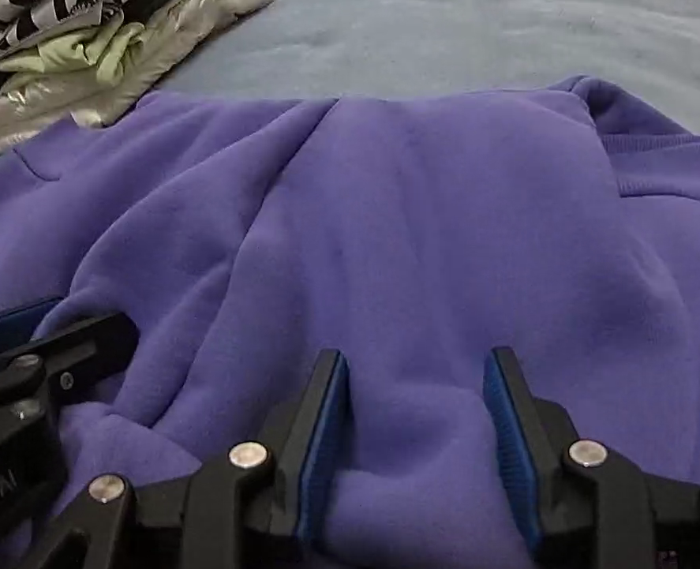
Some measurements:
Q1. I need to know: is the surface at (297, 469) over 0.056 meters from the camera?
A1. Yep

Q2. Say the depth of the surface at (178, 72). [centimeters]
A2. 38.2 centimeters

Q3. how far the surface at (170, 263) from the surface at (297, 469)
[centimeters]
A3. 9.3 centimeters

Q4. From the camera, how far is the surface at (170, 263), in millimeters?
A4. 149 millimeters

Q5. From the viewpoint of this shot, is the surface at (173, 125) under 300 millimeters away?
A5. Yep

